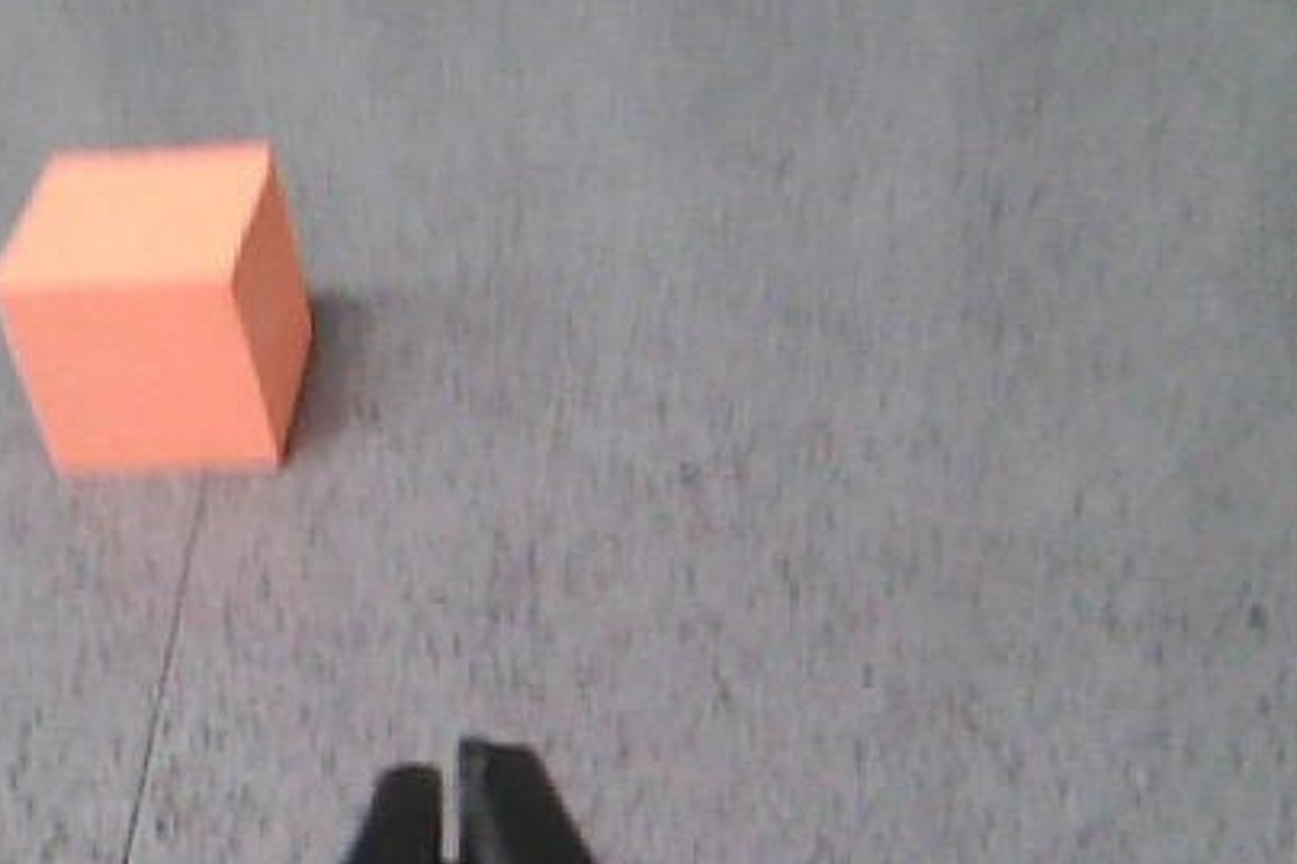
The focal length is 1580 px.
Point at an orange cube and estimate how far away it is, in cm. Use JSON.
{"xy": [146, 277], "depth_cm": 37.7}
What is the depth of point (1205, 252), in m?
0.439
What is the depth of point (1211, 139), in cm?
48.0
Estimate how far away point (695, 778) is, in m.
0.326
